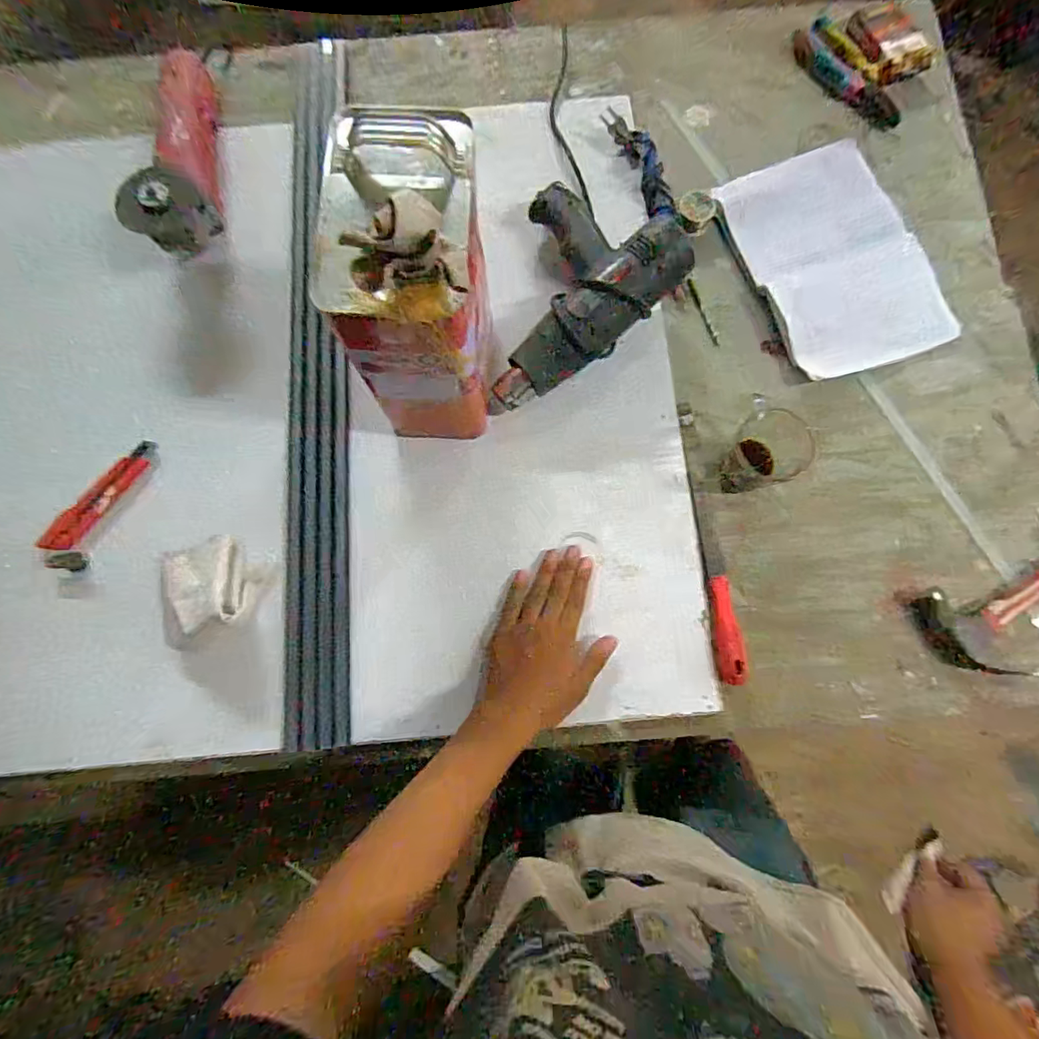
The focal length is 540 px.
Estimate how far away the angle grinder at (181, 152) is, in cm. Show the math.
Edges: (170, 49), (180, 258)
True size ≈ 23.9 cm
Apparent size = √((180 − 170)² + (258 − 49)²) = 209 px
Depth = focal length × true size ÷ apparent size = 540 × 23.9 ÷ 209 = 61.8 cm
